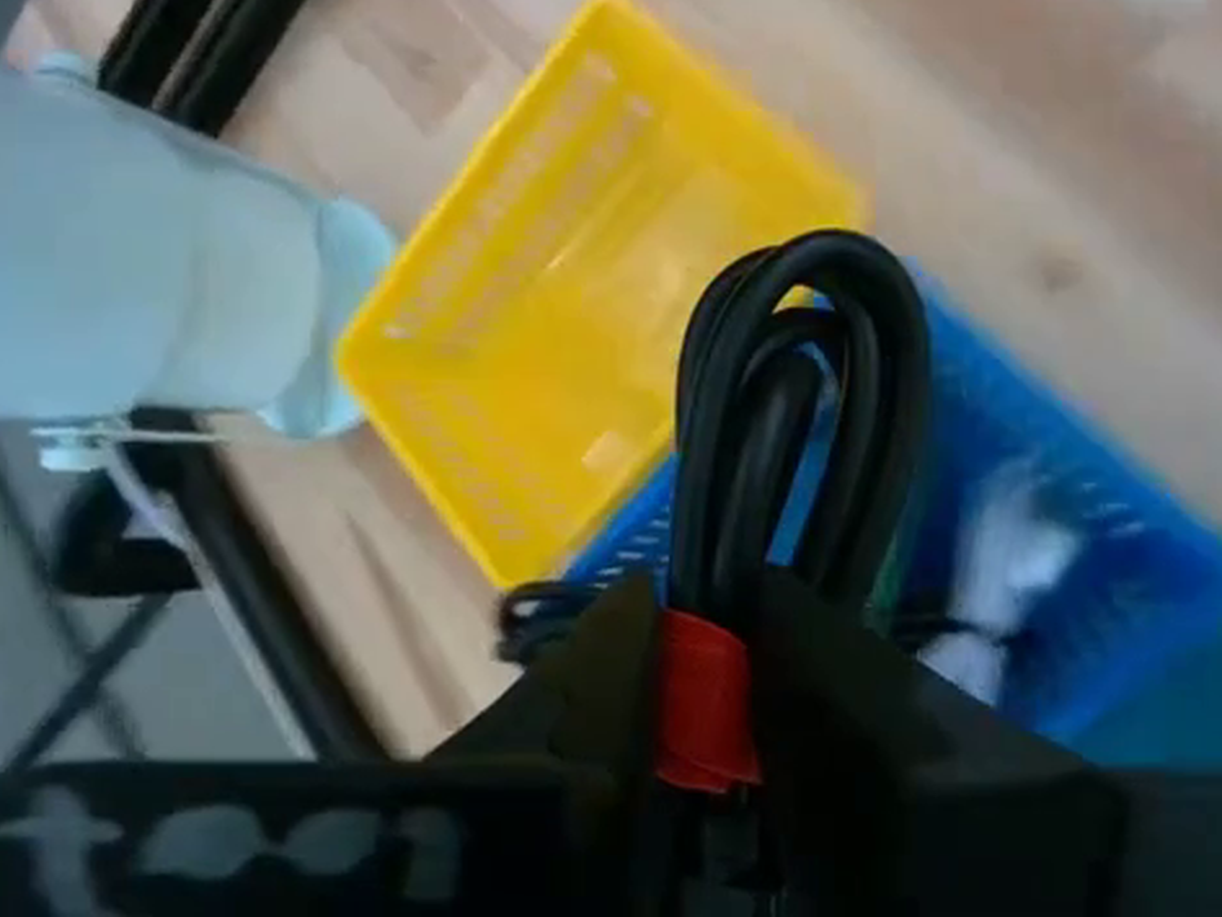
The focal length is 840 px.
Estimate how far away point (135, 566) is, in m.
0.419
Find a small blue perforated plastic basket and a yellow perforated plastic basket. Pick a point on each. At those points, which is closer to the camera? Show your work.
Small blue perforated plastic basket: pixel (1140, 603), depth ≈ 18.1 cm
Yellow perforated plastic basket: pixel (636, 176), depth ≈ 29.2 cm
Comparison: 18.1 < 29.2
Answer: small blue perforated plastic basket
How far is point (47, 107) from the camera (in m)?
0.241
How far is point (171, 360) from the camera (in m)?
0.283
